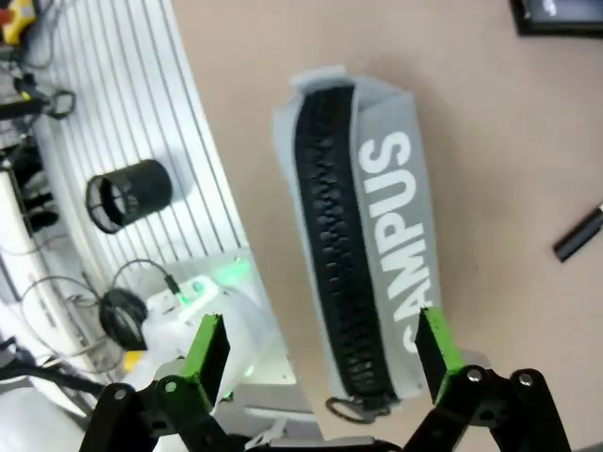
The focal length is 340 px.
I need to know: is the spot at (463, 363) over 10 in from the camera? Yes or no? no
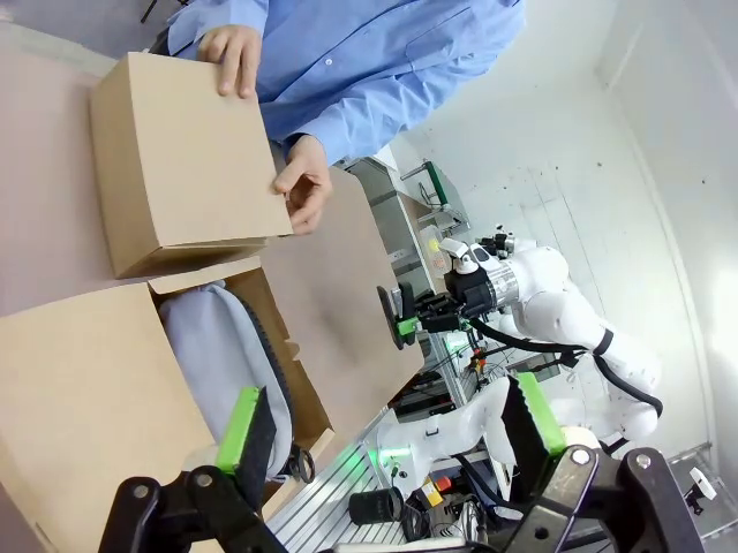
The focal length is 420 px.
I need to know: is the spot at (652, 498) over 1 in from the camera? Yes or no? yes
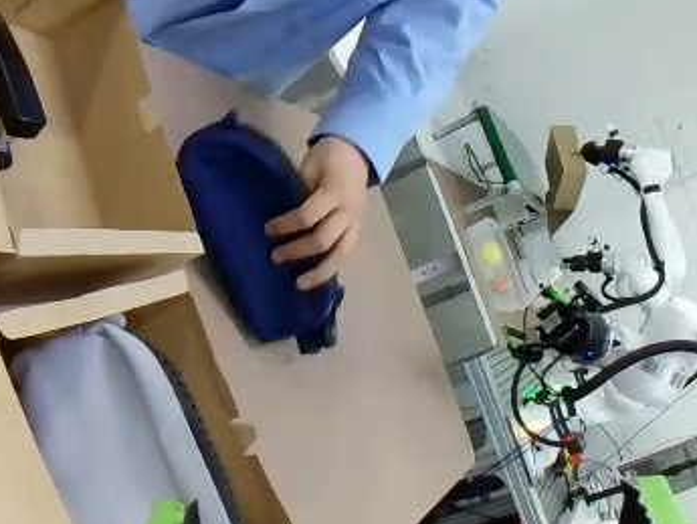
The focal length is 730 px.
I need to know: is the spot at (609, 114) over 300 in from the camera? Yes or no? no
